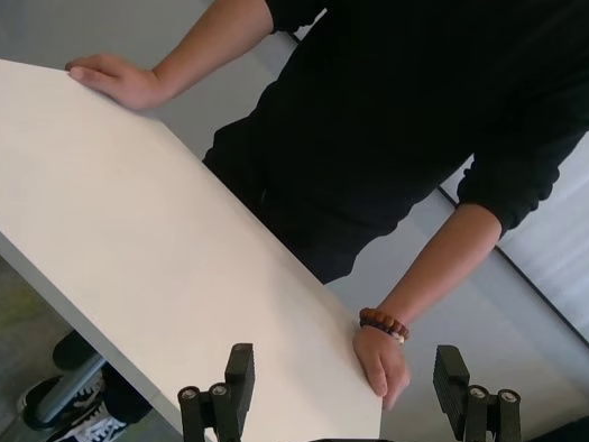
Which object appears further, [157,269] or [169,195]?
[169,195]

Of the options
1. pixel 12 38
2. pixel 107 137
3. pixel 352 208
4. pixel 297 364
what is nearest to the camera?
pixel 297 364

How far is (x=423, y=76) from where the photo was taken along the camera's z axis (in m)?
0.66

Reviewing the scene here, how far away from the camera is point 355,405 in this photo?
50.6 centimetres

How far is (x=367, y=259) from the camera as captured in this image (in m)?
1.46

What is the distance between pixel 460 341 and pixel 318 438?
1.19 metres

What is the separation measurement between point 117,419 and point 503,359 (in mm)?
1192

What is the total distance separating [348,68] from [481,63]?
199 millimetres

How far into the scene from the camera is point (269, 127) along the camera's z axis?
81.3cm

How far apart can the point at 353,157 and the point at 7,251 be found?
1.726ft

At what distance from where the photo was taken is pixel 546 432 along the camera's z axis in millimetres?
1459

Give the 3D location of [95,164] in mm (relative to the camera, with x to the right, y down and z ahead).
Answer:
(-214, -61, 489)

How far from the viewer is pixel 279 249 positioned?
0.68 m

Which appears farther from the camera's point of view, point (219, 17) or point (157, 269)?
point (219, 17)

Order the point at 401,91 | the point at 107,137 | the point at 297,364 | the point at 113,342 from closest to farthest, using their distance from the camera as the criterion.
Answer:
the point at 113,342 < the point at 297,364 < the point at 107,137 < the point at 401,91

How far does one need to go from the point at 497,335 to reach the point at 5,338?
144.2cm

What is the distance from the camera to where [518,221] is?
645 millimetres

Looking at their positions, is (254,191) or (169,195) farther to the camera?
(254,191)

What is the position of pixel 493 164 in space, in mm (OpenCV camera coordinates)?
(298, -85, 652)

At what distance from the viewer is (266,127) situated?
2.690 feet

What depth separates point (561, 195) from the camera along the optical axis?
1.26 metres

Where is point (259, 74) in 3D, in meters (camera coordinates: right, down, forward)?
(-0.105, -0.448, 1.379)

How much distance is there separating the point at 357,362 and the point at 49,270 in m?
0.40
